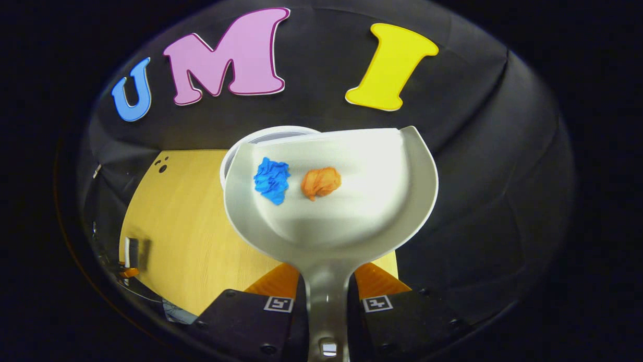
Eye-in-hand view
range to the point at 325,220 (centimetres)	15
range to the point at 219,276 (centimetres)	18
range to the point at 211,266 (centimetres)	19
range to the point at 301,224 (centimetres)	15
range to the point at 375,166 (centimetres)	16
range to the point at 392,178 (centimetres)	15
